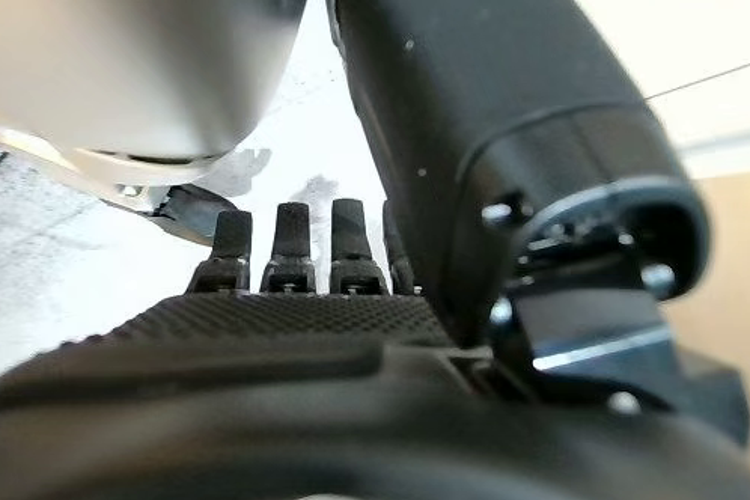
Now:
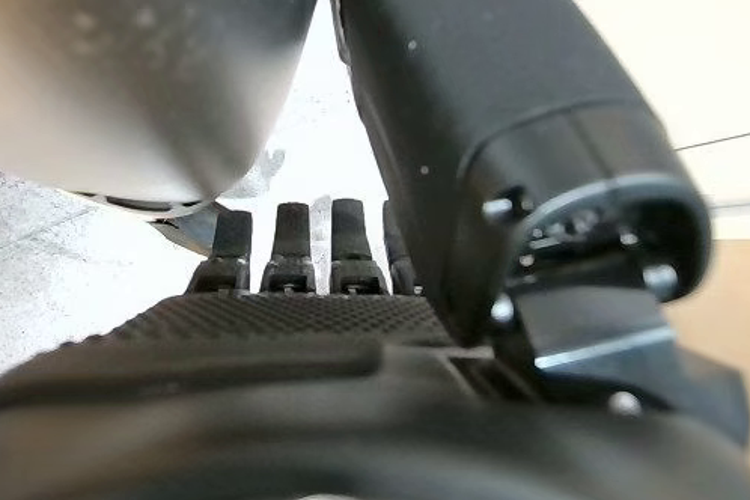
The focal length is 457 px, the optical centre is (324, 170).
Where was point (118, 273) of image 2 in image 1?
[117, 270]
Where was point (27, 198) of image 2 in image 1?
[19, 203]
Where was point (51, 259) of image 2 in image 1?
[50, 262]
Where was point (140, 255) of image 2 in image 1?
[138, 251]
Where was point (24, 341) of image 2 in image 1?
[30, 345]
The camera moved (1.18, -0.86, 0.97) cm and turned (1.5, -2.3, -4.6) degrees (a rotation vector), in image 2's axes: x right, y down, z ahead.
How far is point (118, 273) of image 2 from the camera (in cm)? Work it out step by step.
Same point in image 1: (117, 270)
Lens distortion: small
Corrected for the turn = (117, 270) rotated by (-1.5, 2.3, 4.6) degrees = (130, 265)
Parallax in x = 130 − 118 = 12 px
Pixels from centre = 130 − 324 = -194 px
Depth = (focal length × move right − pixels from centre × move ahead) / parallax = (457 × 1.18 − (-194) × 0.97) / 12 = (539.26 − (-188.18)) / 12 = 727.44 / 12 = 60.6 cm
